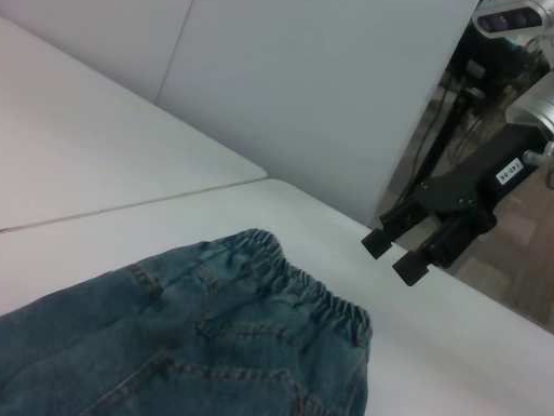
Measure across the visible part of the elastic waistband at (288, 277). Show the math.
Physical size ~ 14.1 cm
Edge pixels: (236, 234), (368, 344)
Size in the image = sqrt((368 - 236)**2 + (344 - 234)**2) = 172 px
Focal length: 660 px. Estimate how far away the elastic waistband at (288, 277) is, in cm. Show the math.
Distance = focal length * physical size / size in the image = 660 * 14.1 / 172 = 54.1 cm
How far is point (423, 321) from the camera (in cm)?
64.0
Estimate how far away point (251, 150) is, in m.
0.94
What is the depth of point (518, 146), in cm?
52.9
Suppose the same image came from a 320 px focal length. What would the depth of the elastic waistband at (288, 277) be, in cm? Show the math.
Distance = focal length * physical size / size in the image = 320 * 14.1 / 172 = 26.2 cm
